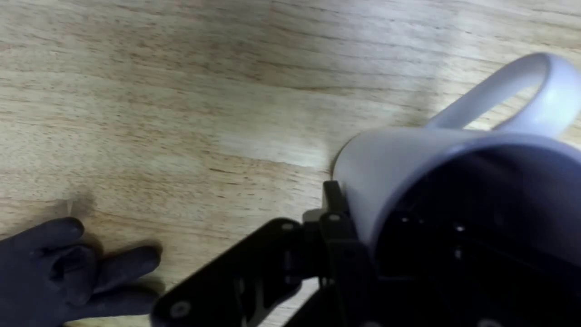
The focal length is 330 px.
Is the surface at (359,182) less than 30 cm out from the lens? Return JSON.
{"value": true}
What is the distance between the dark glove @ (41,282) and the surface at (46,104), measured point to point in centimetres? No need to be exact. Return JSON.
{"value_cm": 12}
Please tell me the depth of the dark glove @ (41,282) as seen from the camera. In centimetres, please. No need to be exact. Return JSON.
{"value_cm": 23}
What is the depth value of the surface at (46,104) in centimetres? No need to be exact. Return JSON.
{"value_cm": 23}
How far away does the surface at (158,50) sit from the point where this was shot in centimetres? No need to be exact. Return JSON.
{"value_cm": 22}
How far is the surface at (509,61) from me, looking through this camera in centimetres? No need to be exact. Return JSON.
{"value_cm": 21}
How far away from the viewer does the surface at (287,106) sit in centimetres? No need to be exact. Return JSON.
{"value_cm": 22}
